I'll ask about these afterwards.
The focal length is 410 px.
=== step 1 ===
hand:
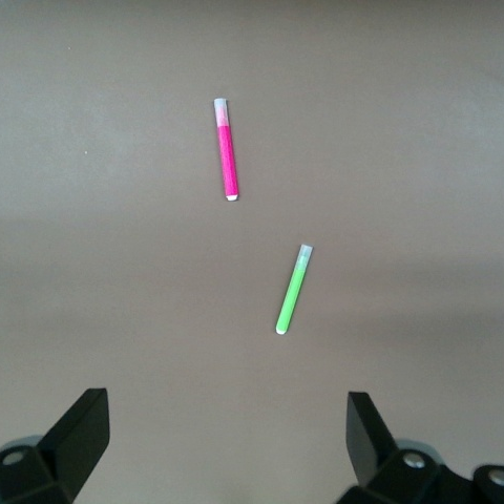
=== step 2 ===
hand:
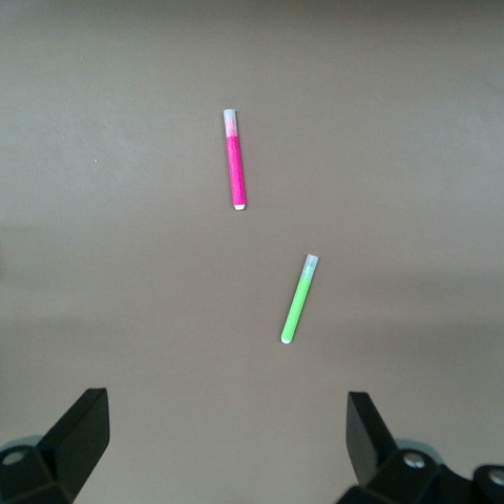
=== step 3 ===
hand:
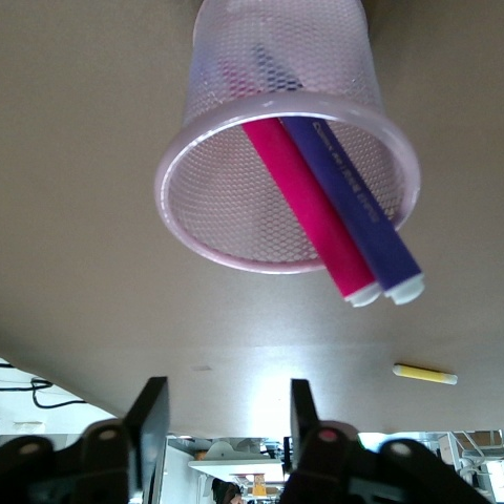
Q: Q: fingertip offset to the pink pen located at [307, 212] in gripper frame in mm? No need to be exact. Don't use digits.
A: right by twenty-seven millimetres; up by seventy-six millimetres; back by twenty-one millimetres
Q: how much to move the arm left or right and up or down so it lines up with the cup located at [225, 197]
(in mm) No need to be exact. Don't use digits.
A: left by three millimetres; up by eighty-two millimetres
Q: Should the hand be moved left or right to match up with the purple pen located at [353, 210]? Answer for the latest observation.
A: right
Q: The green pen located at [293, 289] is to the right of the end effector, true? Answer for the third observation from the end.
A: yes
